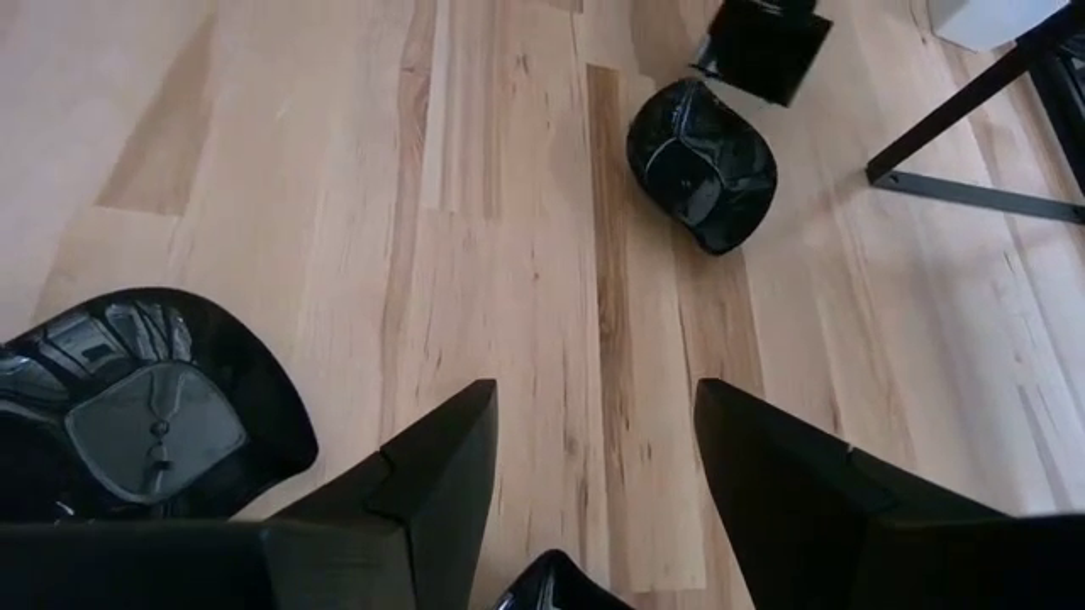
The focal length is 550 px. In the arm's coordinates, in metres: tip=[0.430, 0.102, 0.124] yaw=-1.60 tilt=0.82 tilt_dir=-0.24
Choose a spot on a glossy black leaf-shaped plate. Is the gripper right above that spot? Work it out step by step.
Glossy black leaf-shaped plate: pixel (144, 407)
Going straight down, the gripper lands at: (506, 482)
Offset right in the picture ≈ -0.134 m
Offset up in the picture ≈ 0.019 m
Picture right, in the arm's axes = (cos(yaw), sin(yaw)) = (cos(-1.60), sin(-1.60)) = (-0.029, -1.000)
Picture up, in the arm's axes = (-sin(yaw), cos(yaw)) = (1.000, -0.029)
Move = offset right · picture right + offset up · picture up = -0.134 · (-0.029, -1.000) + 0.019 · (1.000, -0.029) = (0.023, 0.133) m
New position = tip + move = (0.430, 0.102) + (0.023, 0.133) = (0.453, 0.235) m
Length of the move = √(0.023² + 0.133²) = 0.135 m
Lined up (within 0.02 m)? 0.135 ≥ 0.02, so no
